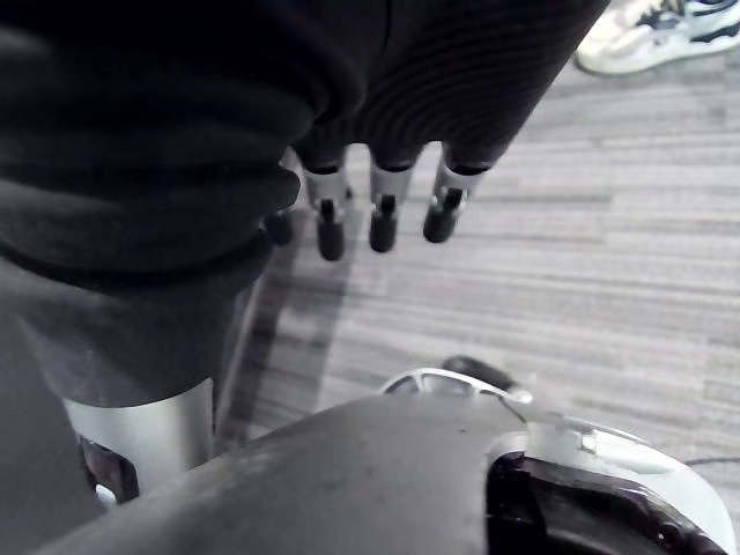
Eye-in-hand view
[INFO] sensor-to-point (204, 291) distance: 6.1 centimetres
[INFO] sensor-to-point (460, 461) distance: 10.2 centimetres
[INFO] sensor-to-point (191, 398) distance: 7.0 centimetres
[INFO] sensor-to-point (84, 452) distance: 6.8 centimetres
